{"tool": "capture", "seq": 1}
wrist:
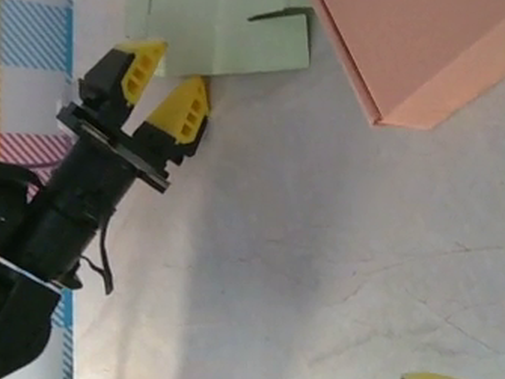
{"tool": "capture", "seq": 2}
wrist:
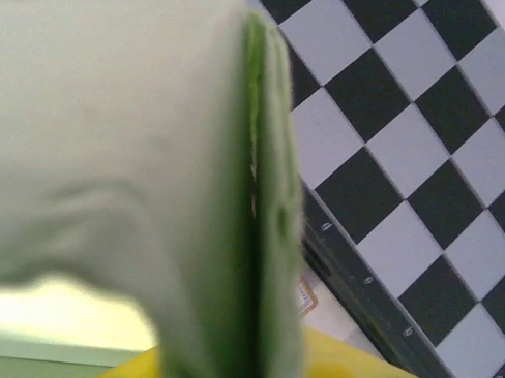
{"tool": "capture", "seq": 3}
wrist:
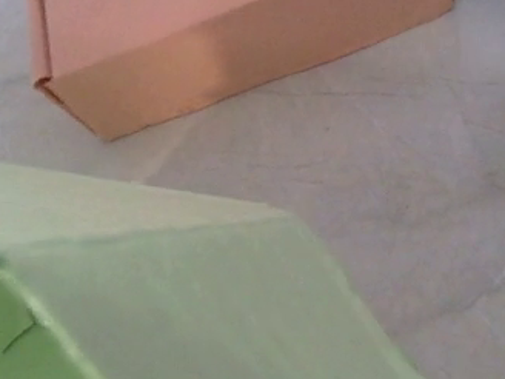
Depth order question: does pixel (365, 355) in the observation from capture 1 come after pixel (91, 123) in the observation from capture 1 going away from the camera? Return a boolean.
False
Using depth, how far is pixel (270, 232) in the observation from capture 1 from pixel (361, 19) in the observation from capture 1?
6.9 inches
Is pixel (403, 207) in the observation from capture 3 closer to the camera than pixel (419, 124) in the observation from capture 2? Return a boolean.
True
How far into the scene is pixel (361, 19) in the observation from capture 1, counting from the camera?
12.3 inches
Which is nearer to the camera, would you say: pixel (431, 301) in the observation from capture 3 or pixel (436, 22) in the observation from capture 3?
Pixel (431, 301) in the observation from capture 3
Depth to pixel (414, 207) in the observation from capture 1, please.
13.4 inches
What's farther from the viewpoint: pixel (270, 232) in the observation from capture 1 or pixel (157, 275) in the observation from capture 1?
Pixel (157, 275) in the observation from capture 1
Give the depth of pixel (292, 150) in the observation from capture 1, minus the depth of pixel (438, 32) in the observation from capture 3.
7.4 inches
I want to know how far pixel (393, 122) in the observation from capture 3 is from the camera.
8.6 inches
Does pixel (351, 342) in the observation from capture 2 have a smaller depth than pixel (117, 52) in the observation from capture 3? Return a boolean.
False
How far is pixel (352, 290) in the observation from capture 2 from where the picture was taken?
8.8 inches
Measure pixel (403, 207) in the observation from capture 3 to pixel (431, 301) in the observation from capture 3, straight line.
1.3 inches
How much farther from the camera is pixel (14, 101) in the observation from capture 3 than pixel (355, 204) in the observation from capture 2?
2.3 inches
